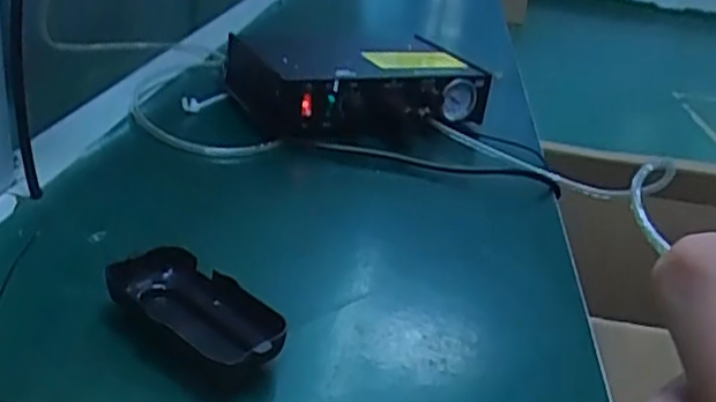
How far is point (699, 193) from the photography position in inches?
40.07

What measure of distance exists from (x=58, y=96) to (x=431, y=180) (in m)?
0.44

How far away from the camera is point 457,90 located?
774 millimetres

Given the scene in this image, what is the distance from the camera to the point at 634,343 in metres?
0.65

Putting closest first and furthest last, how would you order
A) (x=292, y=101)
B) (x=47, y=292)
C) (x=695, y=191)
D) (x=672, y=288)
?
(x=672, y=288), (x=47, y=292), (x=292, y=101), (x=695, y=191)

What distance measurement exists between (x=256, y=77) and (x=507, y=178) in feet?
0.88

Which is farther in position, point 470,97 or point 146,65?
point 146,65

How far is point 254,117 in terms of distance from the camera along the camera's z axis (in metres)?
0.71

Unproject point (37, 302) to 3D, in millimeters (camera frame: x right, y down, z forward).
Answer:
(-188, 59, 422)

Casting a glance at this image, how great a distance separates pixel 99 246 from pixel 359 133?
12.11 inches

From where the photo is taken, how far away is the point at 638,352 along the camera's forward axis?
25.98 inches

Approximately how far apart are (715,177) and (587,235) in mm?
425

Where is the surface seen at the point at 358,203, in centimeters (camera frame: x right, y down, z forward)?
(0.1, 0.3, 65.8)

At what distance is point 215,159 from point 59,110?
27.7 cm

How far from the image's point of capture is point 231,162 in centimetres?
64.4

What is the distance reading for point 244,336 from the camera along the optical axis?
0.40m

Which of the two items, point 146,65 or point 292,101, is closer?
point 292,101

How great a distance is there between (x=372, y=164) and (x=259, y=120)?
0.419 ft

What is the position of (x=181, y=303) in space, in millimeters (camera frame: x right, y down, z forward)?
(-104, 60, 425)

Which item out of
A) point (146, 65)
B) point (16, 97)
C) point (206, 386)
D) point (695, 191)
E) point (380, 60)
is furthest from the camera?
point (695, 191)

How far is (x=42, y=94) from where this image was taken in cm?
78.6

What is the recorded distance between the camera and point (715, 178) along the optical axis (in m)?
1.02

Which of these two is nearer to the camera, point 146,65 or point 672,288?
point 672,288
